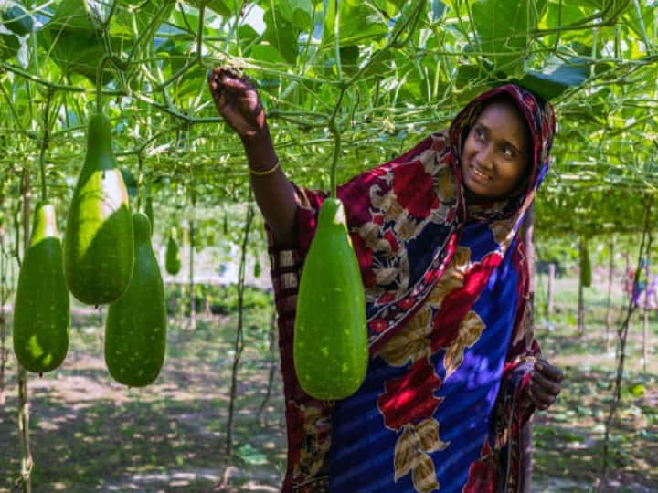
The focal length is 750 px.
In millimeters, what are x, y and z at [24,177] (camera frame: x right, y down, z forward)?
(-1090, -247, 2686)

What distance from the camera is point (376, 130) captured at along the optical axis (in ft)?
7.50

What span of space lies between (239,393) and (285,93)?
5.55 metres

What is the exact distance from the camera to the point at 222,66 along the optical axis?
1.05 m

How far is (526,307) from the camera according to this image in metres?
2.01

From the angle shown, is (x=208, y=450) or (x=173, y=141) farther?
(x=208, y=450)

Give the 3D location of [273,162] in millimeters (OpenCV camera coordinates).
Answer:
(-95, -144, 1292)

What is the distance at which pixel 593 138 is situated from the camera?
319 cm

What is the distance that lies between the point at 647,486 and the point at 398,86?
12.3 ft

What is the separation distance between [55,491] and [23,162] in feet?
7.11

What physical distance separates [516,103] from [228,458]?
2.82 meters

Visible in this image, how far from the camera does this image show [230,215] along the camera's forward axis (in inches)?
377

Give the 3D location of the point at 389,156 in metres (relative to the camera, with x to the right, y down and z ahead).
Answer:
(0.26, -0.39, 3.24)

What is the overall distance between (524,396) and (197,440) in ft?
12.5

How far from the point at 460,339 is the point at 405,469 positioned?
341 mm

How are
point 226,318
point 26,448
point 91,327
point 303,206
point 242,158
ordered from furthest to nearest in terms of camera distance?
1. point 226,318
2. point 91,327
3. point 242,158
4. point 26,448
5. point 303,206

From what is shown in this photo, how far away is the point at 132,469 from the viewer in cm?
456

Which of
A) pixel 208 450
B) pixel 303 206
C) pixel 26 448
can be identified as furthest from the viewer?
pixel 208 450

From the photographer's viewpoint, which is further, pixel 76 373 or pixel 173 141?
pixel 76 373

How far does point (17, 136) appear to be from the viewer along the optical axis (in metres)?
2.54

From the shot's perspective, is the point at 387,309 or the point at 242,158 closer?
the point at 387,309

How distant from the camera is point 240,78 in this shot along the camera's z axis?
104 centimetres

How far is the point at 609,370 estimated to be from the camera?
29.6 ft
